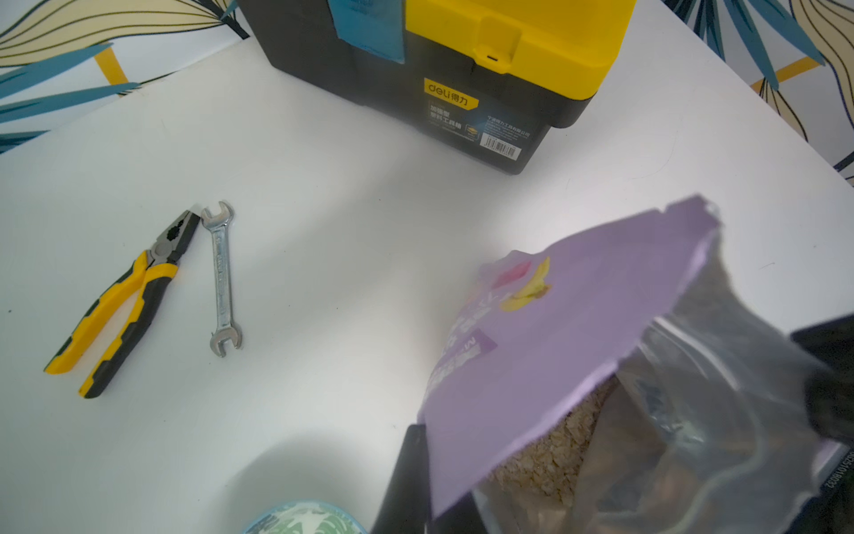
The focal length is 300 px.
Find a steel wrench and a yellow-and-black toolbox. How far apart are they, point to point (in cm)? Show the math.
Steel wrench: pixel (222, 277), depth ≈ 30.1 cm
Yellow-and-black toolbox: pixel (453, 69), depth ≈ 24.1 cm
Offset across the image ≈ 27.8 cm
Depth offset = 30.1 − 24.1 = 6.0 cm
Straight-line distance = √(offset across the image² + depth offset²) = √(27.8² + 6.0²) = 28.4 cm
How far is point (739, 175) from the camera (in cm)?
35.7
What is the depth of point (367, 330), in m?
0.297
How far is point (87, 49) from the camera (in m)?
0.321
